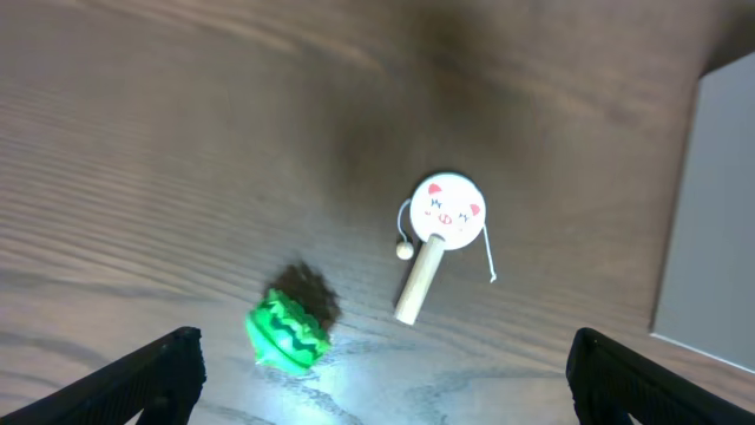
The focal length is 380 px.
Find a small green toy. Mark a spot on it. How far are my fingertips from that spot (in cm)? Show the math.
Where the fingertips would meet: pixel (376, 348), depth ≈ 9.5 cm
Small green toy: pixel (287, 334), depth ≈ 21.3 cm
Ahead = object depth − fingertip depth = 21.3 − 9.5 = 11.8 cm
Right of the fingertips ≈ -5.1 cm
Down from the fingertips ≈ 3.4 cm
Total distance = √(ahead² + right² + down²) = √(11.8² + (-5.1)² + 3.4²) = 13.3 cm
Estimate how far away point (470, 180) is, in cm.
26.7
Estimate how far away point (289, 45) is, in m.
0.269
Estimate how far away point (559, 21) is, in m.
0.273
